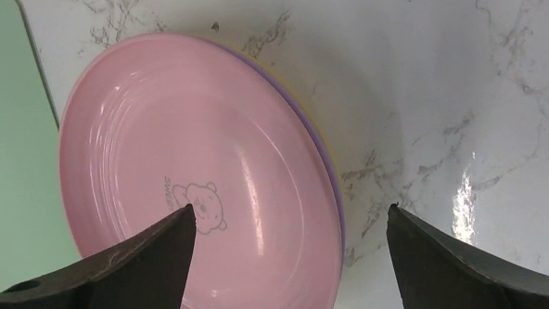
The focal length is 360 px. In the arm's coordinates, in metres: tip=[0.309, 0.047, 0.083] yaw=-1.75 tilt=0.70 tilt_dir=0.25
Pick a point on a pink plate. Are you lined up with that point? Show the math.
Pink plate: pixel (172, 123)
Where the gripper would land if it went straight down: (317, 188)
Offset right in the image ≈ -0.098 m
Offset up in the image ≈ 0.028 m
Image right, in the arm's axes = (cos(yaw), sin(yaw)) = (cos(-1.75), sin(-1.75)) = (-0.178, -0.984)
Image up, in the arm's axes = (-sin(yaw), cos(yaw)) = (0.984, -0.178)
Move = offset right × image right + offset up × image up = -0.098 × (-0.178, -0.984) + 0.028 × (0.984, -0.178) = (0.045, 0.091) m
Goal = tip + move = (0.309, 0.047) + (0.045, 0.091) = (0.354, 0.138) m
Length of the move = √(0.045² + 0.091²) = 0.102 m
Lined up (within 0.02 m)? 0.102 ≥ 0.02, so no
